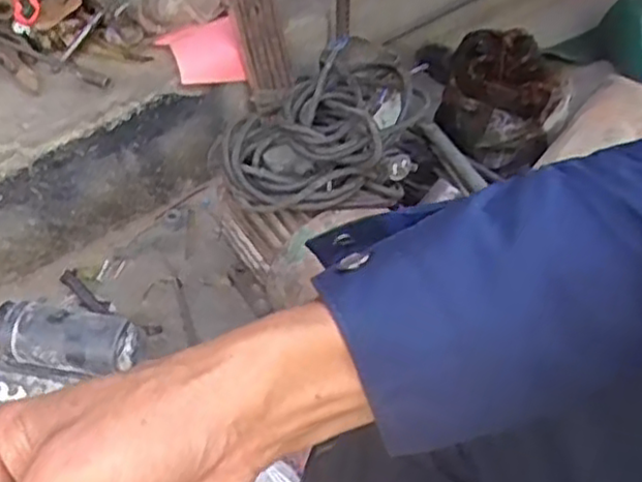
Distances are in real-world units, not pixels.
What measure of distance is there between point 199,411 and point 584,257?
6.58 inches

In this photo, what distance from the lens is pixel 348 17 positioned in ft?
3.86

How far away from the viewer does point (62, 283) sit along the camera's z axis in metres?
1.00

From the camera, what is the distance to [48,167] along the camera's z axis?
955 millimetres

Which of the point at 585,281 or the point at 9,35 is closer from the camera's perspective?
the point at 585,281

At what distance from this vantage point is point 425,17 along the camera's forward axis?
4.560 feet

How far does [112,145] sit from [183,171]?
132 mm

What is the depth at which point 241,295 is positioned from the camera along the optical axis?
0.98 metres

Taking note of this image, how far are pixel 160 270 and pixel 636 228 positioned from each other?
2.595 ft

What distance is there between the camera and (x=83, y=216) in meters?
1.03

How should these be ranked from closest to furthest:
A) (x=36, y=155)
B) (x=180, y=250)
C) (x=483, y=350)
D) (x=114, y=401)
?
(x=114, y=401), (x=483, y=350), (x=36, y=155), (x=180, y=250)

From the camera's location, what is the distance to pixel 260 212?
843mm

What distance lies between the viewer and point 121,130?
1.01 m

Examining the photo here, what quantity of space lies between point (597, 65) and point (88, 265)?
35.40 inches

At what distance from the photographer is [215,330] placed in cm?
93.9

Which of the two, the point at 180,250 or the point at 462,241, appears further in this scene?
the point at 180,250

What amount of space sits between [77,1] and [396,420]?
3.220ft

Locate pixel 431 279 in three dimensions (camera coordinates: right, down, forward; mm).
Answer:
(44, 15, 303)

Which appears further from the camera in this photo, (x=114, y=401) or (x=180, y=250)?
(x=180, y=250)

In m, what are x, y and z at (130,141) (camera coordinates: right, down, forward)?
(-0.262, -0.137, 1.029)

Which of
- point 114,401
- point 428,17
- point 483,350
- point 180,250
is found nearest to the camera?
point 114,401

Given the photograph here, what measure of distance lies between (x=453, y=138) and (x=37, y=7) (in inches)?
24.71

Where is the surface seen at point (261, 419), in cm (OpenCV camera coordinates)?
(-2.2, 6.6, 27.8)
